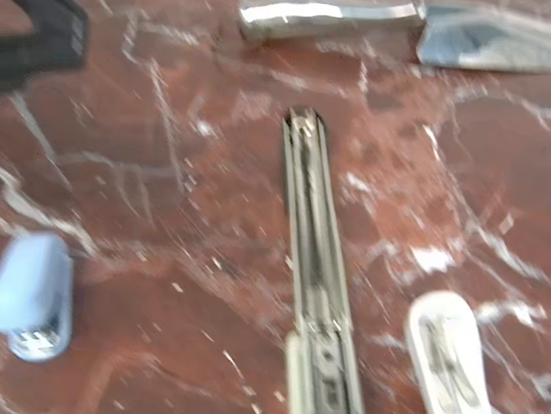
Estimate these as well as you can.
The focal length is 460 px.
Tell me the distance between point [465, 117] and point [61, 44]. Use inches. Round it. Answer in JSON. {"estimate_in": 11}
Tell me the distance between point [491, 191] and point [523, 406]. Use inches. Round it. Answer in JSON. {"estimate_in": 5}
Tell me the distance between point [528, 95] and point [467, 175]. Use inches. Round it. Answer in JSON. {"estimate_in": 4}
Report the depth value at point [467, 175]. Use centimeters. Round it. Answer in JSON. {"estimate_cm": 30}
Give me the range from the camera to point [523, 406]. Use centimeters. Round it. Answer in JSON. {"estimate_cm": 21}
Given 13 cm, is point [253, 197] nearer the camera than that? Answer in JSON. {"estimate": false}
